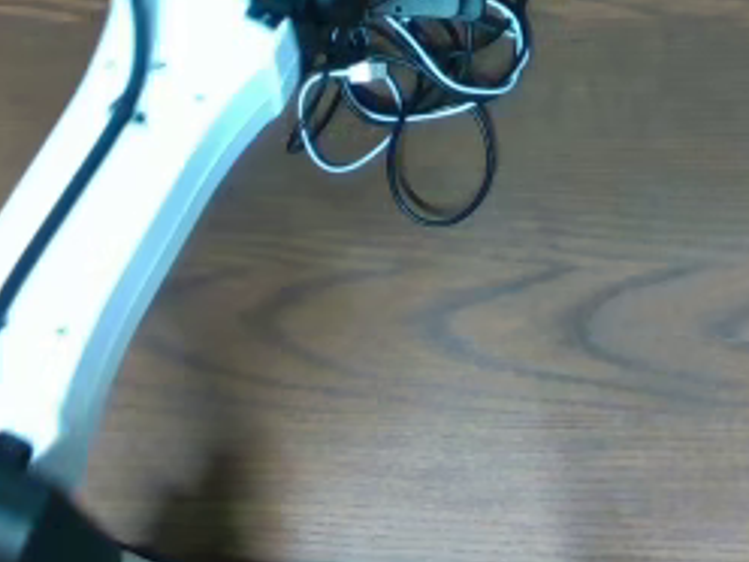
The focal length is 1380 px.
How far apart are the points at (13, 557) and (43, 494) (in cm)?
1.9
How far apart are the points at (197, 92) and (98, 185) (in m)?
0.05
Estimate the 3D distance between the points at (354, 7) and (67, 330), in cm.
18.0
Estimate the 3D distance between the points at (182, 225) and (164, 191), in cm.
3.0
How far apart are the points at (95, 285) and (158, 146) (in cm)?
5.2
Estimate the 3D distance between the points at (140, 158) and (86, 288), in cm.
4.8
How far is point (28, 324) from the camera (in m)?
0.43
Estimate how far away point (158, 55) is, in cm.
47.9
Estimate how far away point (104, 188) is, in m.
0.45
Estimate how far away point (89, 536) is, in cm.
44.6
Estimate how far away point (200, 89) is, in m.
0.47
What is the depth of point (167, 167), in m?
0.46
